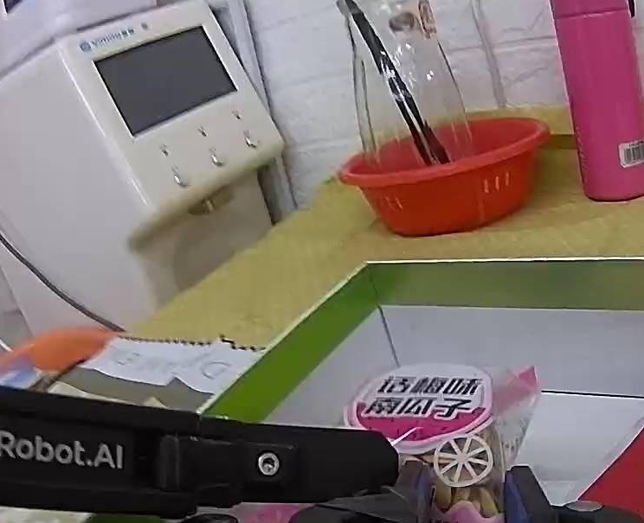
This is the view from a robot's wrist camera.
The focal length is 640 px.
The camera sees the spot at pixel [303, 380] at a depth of 0.271 m.
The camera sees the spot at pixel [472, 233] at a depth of 0.508 m.
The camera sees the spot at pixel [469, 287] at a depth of 0.281 m.
